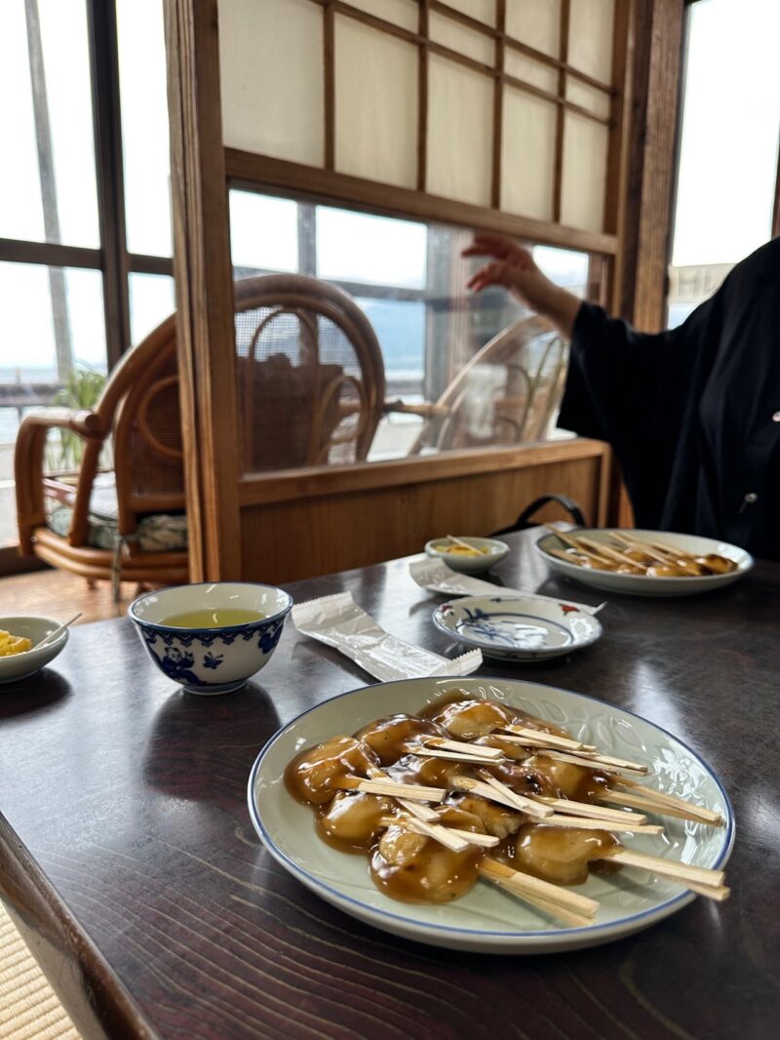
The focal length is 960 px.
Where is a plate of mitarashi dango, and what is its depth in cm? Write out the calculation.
Location: (493, 816)
Endpoints: (248, 790), (730, 840)
Size in pixels = √((730 - 248)² + (840 - 790)²) = 485 px
Physical size ≈ 22.4 cm
Depth = focal length · physical size / size in pixels = 960 · 22.4 / 485 = 44.3 cm
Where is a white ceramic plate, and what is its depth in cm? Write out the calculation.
Location: (488, 902)
Endpoints: (252, 807), (730, 840)
Size in pixels = √((730 - 252)² + (840 - 807)²) = 479 px
Physical size ≈ 21.9 cm
Depth = focal length · physical size / size in pixels = 960 · 21.9 / 479 = 43.9 cm
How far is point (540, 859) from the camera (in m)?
0.42
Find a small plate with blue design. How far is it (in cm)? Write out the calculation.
Location: (517, 625)
Endpoints: (434, 619), (601, 633)
Size in pixels = √((601 - 434)² + (633 - 619)²) = 168 px
Physical size ≈ 12.7 cm
Depth = focal length · physical size / size in pixels = 960 · 12.7 / 168 = 72.6 cm
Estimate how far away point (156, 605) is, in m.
0.65
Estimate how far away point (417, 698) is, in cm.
56.8
